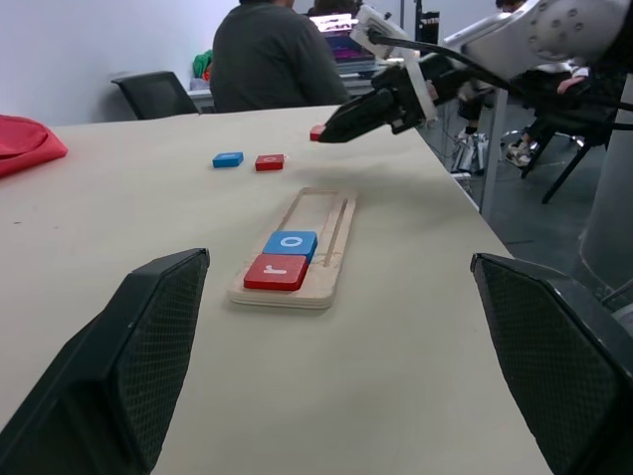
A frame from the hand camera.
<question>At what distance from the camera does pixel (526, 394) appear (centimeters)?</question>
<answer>8 centimeters</answer>
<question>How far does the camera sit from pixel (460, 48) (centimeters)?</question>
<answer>31 centimeters</answer>
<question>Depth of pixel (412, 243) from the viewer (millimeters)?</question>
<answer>258 millimeters</answer>
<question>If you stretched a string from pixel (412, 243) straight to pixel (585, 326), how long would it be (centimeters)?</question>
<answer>20 centimeters</answer>
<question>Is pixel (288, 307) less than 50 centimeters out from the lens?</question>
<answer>yes</answer>
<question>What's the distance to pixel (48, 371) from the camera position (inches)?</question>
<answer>2 inches</answer>
